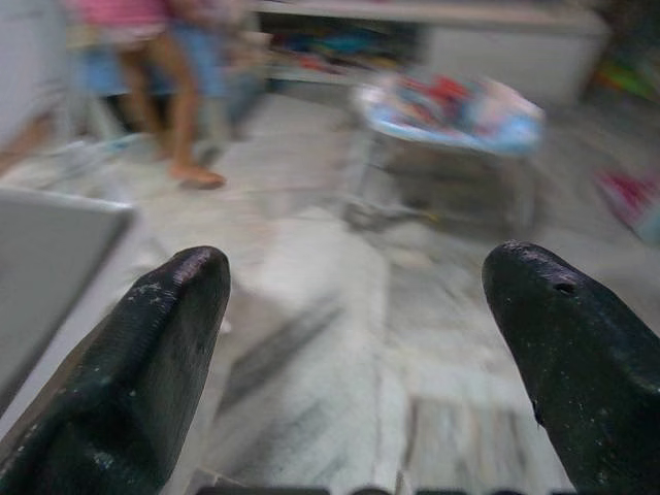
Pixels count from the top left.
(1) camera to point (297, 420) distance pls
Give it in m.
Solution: 0.810
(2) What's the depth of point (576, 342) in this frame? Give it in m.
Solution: 0.069
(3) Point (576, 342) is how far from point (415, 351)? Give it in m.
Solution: 0.873
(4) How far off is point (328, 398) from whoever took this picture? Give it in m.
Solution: 0.839
